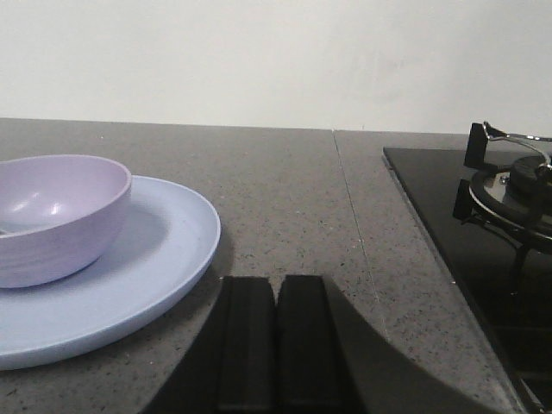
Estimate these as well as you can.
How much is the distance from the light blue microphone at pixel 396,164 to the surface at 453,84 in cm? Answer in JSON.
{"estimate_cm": null}
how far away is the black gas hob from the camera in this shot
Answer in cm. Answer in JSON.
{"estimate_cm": 38.8}
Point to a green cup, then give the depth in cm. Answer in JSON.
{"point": null, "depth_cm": null}
